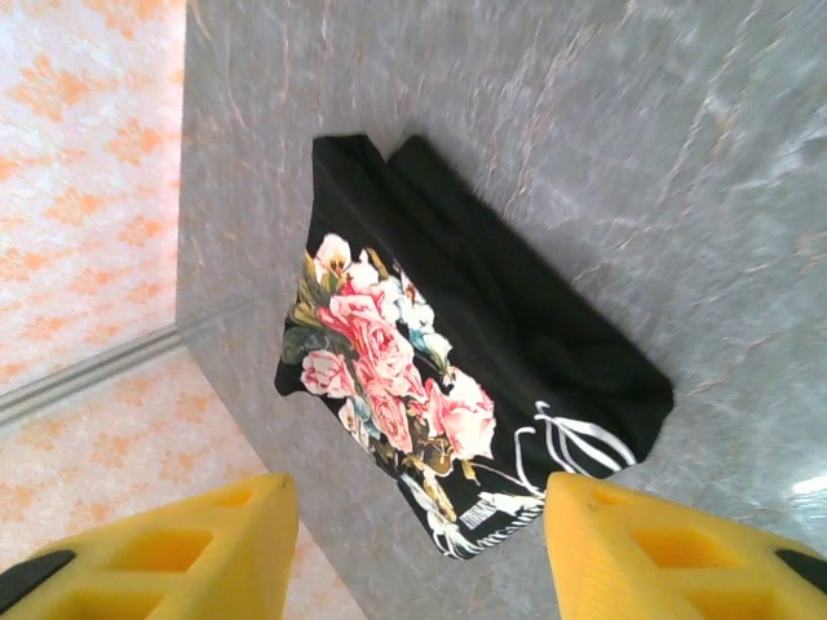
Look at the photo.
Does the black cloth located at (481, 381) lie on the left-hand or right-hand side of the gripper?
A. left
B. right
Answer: B
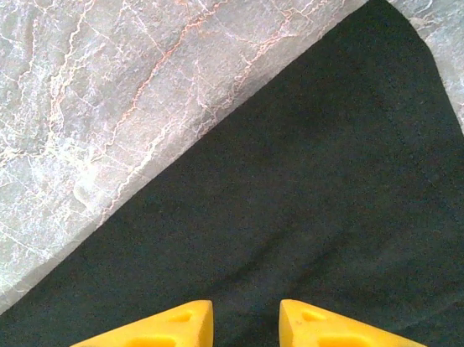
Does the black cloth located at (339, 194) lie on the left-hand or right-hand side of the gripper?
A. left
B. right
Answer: B
